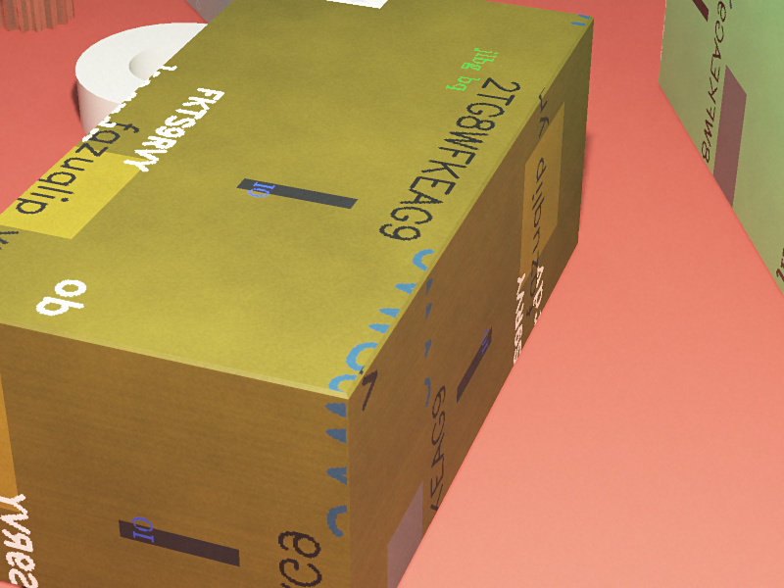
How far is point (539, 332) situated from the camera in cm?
49.8

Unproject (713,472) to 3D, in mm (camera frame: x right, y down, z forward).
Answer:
(82, 45, 445)

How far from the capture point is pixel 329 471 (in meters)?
0.35

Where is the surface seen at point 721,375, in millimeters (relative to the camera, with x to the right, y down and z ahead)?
(91, 22, 480)

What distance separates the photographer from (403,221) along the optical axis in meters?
0.40

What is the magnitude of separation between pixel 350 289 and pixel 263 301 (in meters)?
0.02

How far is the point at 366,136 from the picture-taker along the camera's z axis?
0.43 m

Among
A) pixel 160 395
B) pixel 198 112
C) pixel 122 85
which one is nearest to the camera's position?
pixel 160 395

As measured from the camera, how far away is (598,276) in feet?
1.72

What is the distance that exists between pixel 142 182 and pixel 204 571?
0.309 ft

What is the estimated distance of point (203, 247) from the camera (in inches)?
15.34

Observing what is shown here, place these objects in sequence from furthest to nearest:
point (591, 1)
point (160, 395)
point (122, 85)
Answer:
point (591, 1), point (122, 85), point (160, 395)

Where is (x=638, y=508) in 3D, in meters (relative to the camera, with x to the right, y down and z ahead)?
(0.061, 0.053, 0.433)

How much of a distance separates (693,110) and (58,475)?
289 mm

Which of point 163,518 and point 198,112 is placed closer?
point 163,518

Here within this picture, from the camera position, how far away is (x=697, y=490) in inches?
17.27

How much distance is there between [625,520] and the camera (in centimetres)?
42.9

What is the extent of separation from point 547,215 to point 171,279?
0.14 meters

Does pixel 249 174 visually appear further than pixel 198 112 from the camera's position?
No

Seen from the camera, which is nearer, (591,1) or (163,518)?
(163,518)

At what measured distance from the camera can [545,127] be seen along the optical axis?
1.523 ft

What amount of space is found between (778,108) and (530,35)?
0.08 m

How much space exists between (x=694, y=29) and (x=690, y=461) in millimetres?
189
